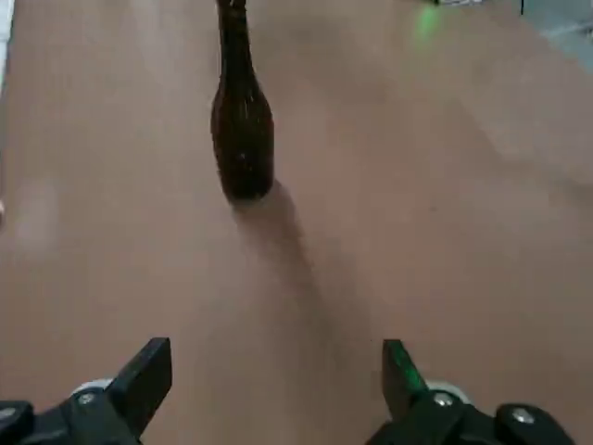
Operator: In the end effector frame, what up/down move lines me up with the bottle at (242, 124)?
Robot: up: 14.1 centimetres
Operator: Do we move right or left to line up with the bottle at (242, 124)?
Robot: left
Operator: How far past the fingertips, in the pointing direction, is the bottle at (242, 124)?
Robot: about 31.4 centimetres
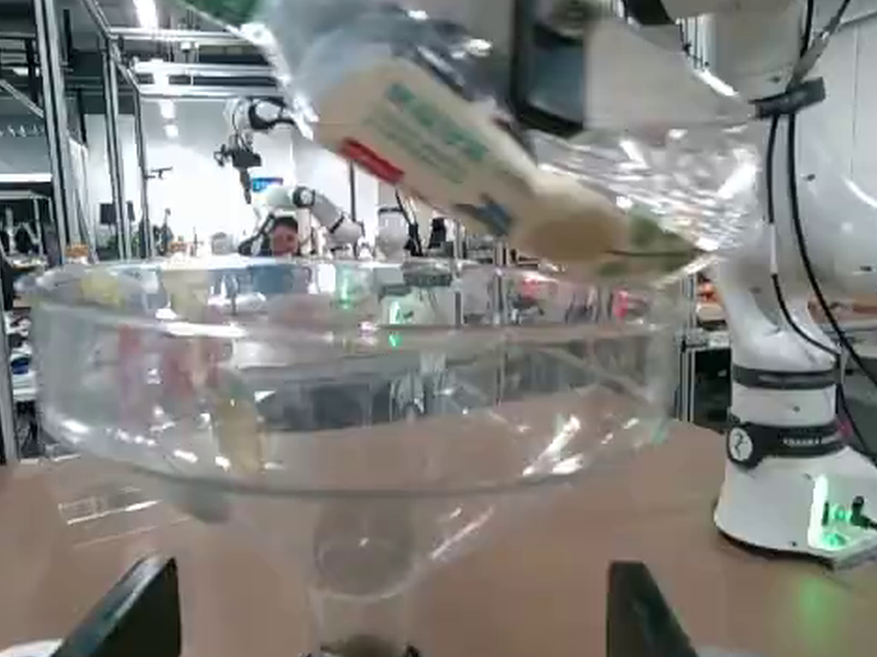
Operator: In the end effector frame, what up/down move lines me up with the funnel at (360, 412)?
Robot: up: 4.7 centimetres
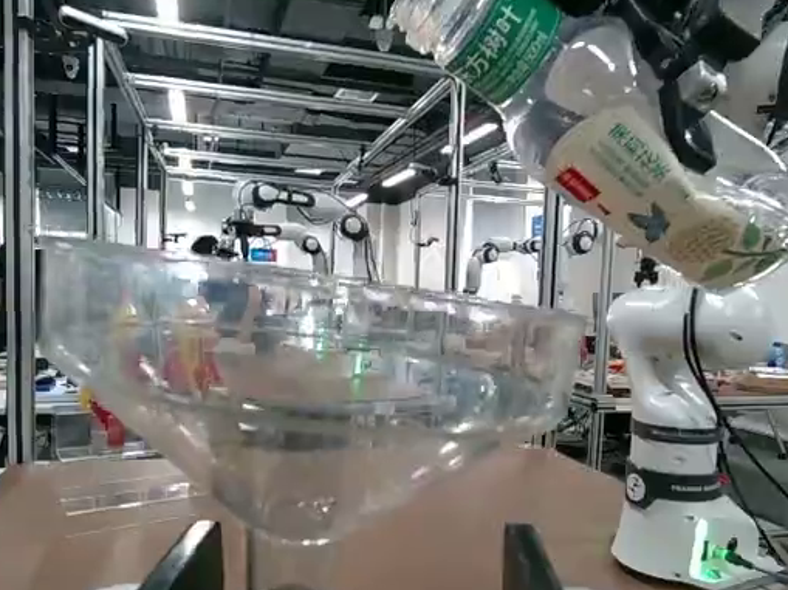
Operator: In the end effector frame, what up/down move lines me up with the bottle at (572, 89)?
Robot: up: 16.5 centimetres
